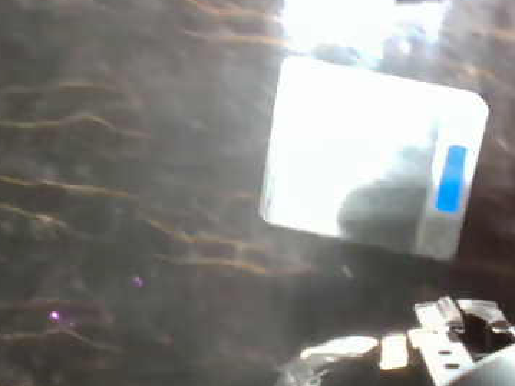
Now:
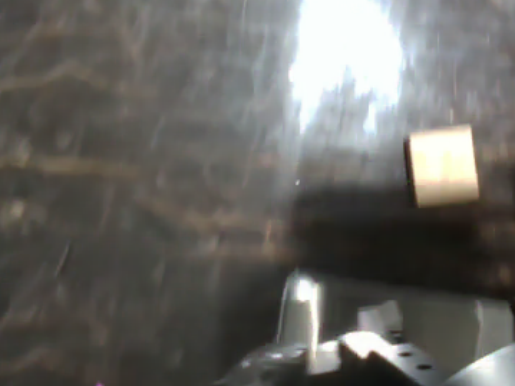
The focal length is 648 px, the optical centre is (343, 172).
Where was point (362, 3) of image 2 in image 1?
out of view
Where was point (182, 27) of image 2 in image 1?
out of view
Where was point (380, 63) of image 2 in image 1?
out of view
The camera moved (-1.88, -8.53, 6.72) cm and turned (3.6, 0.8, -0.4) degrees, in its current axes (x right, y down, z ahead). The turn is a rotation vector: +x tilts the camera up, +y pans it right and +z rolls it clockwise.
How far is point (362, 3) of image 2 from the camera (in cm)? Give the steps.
Match in image 1: out of view, so can't triangulate
Estimated depth ≈ 33.4 cm
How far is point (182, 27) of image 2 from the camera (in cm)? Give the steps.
Match in image 1: out of view, so can't triangulate
Estimated depth ≈ 33.3 cm
